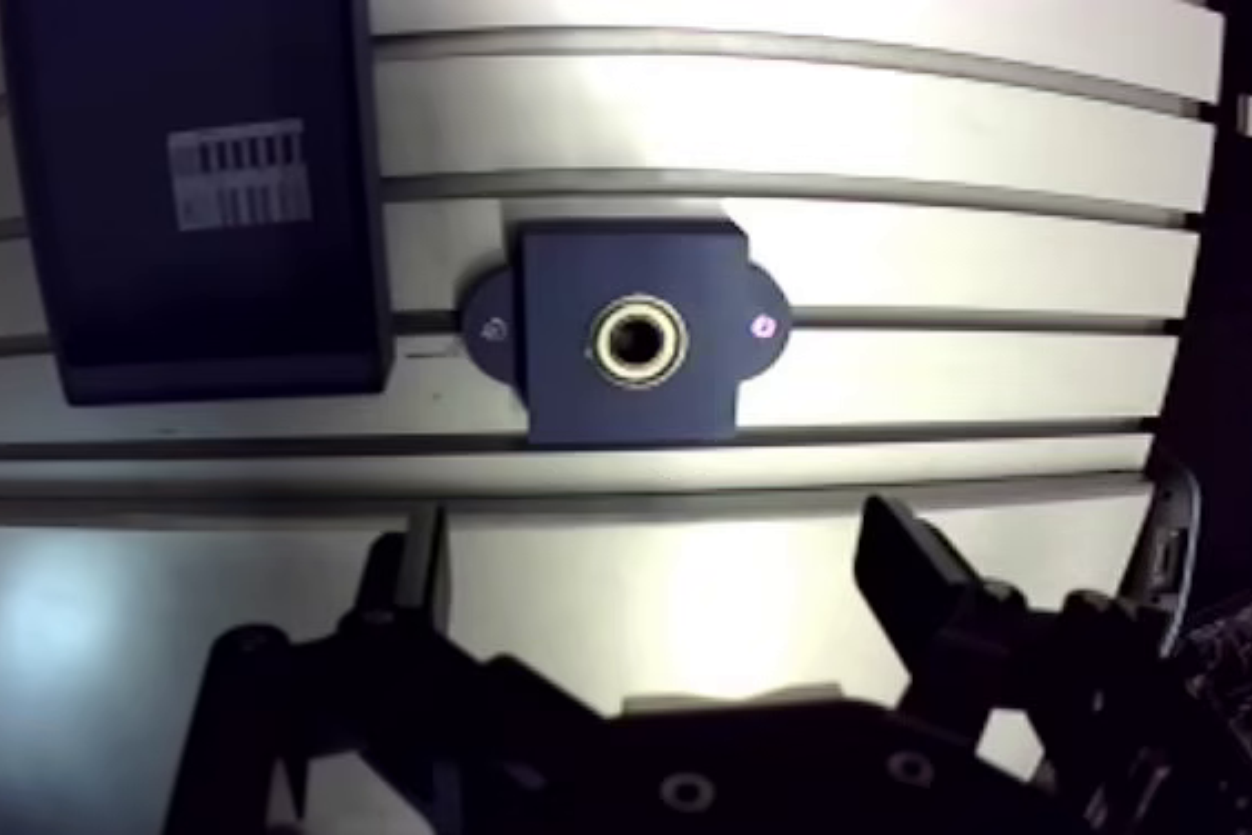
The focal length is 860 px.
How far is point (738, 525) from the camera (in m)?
0.33
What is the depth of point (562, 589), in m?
0.35
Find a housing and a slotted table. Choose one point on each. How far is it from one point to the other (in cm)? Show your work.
Housing: at (687, 269), depth ≈ 27.2 cm
Slotted table: at (946, 243), depth ≈ 28.9 cm
Difference across the image ≈ 11.0 cm
Depth difference = 28.9 − 27.2 = 1.7 cm
Total distance = √(difference across the image² + depth difference²) = √(11.0² + 1.7²) = 11.1 cm
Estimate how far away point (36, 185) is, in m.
0.26
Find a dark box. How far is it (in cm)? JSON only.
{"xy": [194, 289], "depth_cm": 29.5}
